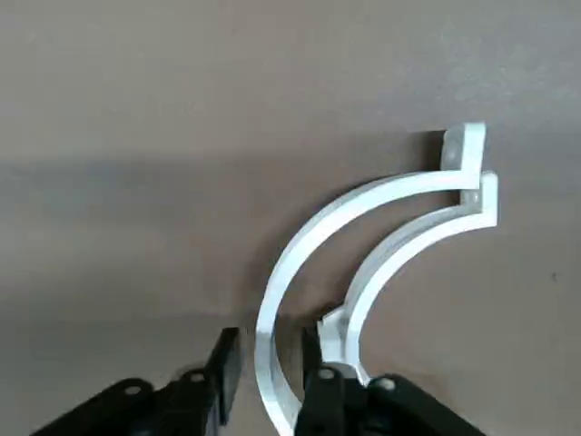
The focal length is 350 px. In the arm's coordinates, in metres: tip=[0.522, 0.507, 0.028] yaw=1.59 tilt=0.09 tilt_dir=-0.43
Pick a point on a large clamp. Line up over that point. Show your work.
Large clamp: at (290, 262)
Spot straight below the gripper: (272, 342)
Offset right in the picture ≈ 0.009 m
Offset up in the picture ≈ 0.037 m
Picture right, in the arm's axes = (cos(yaw), sin(yaw)) = (cos(1.59), sin(1.59)) = (-0.019, 1.000)
Picture up, in the arm's axes = (-sin(yaw), cos(yaw)) = (-1.000, -0.019)
Move = offset right · picture right + offset up · picture up = 0.009 · (-0.019, 1.000) + 0.037 · (-1.000, -0.019) = (-0.037, 0.008) m
Goal = tip + move = (0.522, 0.507) + (-0.037, 0.008) = (0.485, 0.515) m
Length of the move = √((-0.037)² + 0.008²) = 0.038 m
Lined up before the move (within 0.02 m)? 0.038 ≥ 0.02, so no
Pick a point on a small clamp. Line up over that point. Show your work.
Small clamp: at (398, 244)
Spot straight below the gripper: (272, 342)
Offset right in the picture ≈ 0.055 m
Offset up in the picture ≈ 0.043 m
Picture right, in the arm's axes = (cos(yaw), sin(yaw)) = (cos(1.59), sin(1.59)) = (-0.019, 1.000)
Picture up, in the arm's axes = (-sin(yaw), cos(yaw)) = (-1.000, -0.019)
Move = offset right · picture right + offset up · picture up = 0.055 · (-0.019, 1.000) + 0.043 · (-1.000, -0.019) = (-0.044, 0.054) m
Goal = tip + move = (0.522, 0.507) + (-0.044, 0.054) = (0.478, 0.561) m
Length of the move = √((-0.044)² + 0.054²) = 0.070 m
Lined up before the move (within 0.02 m)? 0.070 ≥ 0.02, so no
